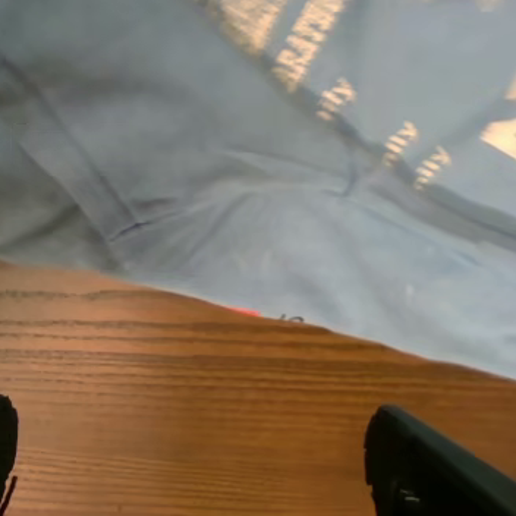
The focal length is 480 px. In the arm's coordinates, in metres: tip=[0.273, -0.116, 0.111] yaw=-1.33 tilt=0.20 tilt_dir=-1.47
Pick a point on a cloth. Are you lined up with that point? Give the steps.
Cloth: at (345, 157)
Where the gripper would land: (138, 202)
Gap right in the image ≈ 0.089 m
Gap up in the image ≈ 0.016 m
Image right, in the arm's axes = (cos(yaw), sin(yaw)) = (cos(-1.33), sin(-1.33)) = (0.238, -0.971)
Image up, in the arm's axes = (-sin(yaw), cos(yaw)) = (0.971, 0.238)
Move = gap right × image right + gap up × image up = 0.089 × (0.238, -0.971) + 0.016 × (0.971, 0.238) = (0.037, -0.083) m
Target = tip + move = (0.273, -0.116) + (0.037, -0.083) = (0.310, -0.199) m
Distance to move = √(0.037² + (-0.083)²) = 0.091 m
Lined up (within 0.02 m)? 0.091 ≥ 0.02, so no
